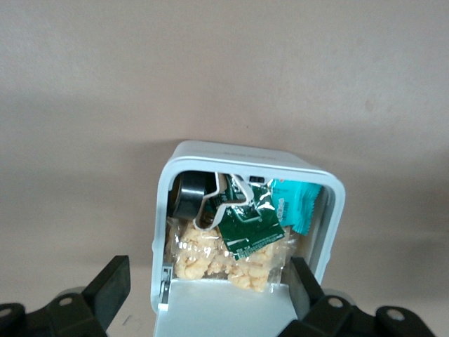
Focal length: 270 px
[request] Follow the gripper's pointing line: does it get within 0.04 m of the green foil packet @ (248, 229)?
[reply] yes
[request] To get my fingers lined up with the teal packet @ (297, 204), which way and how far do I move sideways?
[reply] 0.07 m right
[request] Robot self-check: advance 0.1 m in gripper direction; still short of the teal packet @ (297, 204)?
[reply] no
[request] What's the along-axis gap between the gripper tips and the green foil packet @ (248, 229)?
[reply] 0.07 m
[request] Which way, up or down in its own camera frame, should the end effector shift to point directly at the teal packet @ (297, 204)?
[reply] up
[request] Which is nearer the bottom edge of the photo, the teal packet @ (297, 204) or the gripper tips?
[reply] the gripper tips
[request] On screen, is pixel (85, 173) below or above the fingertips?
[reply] above
